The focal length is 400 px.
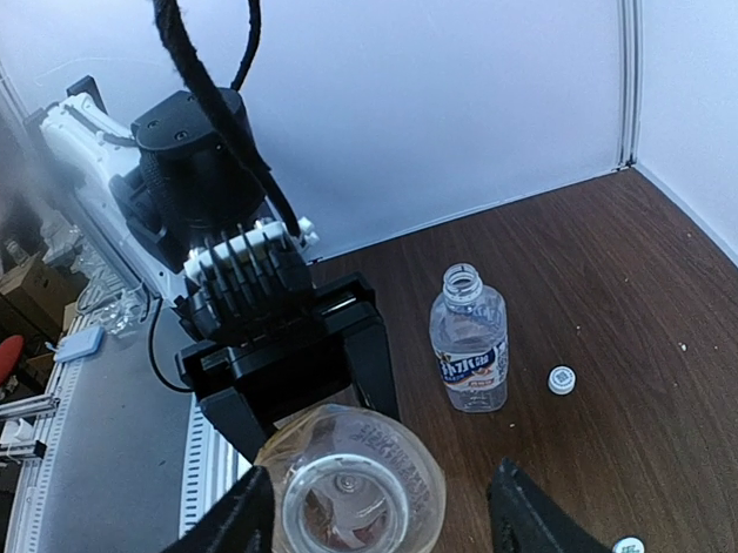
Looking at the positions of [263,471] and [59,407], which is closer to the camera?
[263,471]

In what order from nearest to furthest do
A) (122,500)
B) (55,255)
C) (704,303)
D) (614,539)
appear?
(614,539) → (704,303) → (122,500) → (55,255)

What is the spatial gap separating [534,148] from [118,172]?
0.629m

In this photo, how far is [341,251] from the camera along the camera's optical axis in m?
0.709

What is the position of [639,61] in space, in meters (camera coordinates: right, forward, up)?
(0.469, 0.511, 0.374)

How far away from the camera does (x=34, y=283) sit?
2.071 metres

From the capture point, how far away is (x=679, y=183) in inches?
20.87

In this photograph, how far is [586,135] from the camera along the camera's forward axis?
62.9 cm

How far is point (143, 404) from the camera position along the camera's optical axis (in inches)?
21.66

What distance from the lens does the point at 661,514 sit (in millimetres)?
264

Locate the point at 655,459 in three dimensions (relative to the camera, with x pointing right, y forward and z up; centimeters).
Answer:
(29.0, 30.4, -18.8)

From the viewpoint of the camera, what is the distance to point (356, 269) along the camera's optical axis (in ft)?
2.080

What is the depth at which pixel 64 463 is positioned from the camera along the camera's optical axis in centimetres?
50.1

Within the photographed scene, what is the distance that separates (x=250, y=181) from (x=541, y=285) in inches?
17.08

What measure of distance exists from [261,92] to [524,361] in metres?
0.501

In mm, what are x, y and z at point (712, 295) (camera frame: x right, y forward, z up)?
(461, 396, -26)

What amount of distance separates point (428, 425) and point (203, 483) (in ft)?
0.961

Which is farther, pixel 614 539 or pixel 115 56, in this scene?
pixel 115 56

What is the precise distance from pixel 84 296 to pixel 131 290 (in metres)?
0.288

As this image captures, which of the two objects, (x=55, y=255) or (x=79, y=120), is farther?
(x=55, y=255)

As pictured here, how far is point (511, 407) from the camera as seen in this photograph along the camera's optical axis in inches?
15.87

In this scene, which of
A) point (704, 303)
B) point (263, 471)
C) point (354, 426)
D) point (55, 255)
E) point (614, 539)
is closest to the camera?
point (263, 471)

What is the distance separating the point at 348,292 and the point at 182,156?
100 mm
